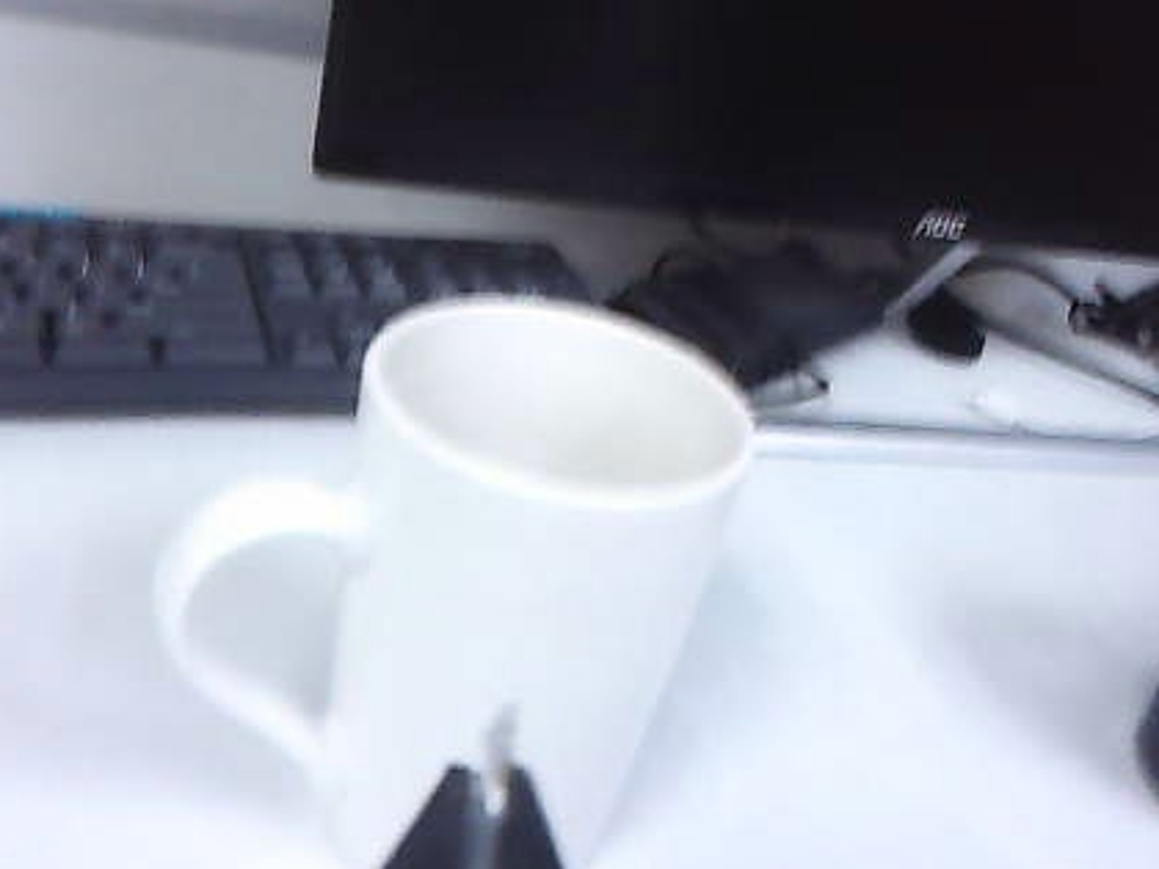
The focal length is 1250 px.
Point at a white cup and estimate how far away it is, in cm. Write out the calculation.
Location: (550, 451)
Opposite edges: (329, 819), (548, 303)
Size in the image = sqrt((548 - 329)**2 + (819 - 303)**2) = 561 px
Actual size ~ 13.0 cm
Depth = focal length * actual size / size in the image = 1250 * 13.0 / 561 = 29.0 cm
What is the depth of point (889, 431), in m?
0.550
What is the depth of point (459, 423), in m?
0.304
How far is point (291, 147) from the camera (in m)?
0.635
